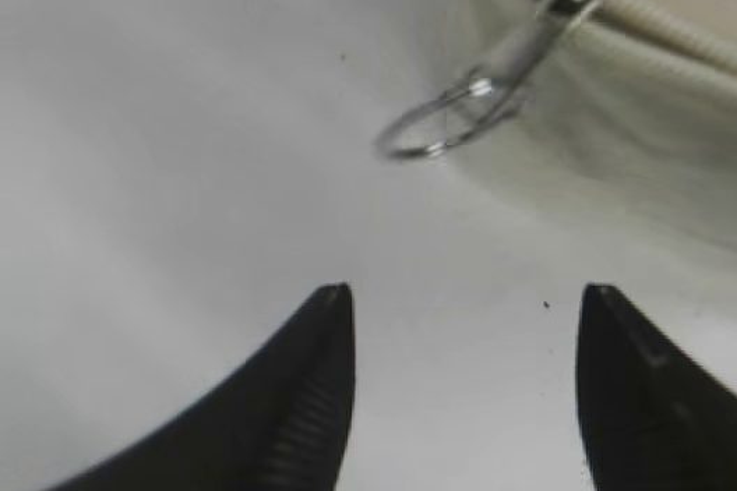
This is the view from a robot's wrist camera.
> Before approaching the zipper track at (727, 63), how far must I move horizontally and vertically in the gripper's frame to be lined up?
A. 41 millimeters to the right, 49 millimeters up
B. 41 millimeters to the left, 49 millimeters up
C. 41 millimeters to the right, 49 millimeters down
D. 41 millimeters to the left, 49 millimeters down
A
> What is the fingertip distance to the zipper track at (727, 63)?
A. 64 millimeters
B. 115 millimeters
A
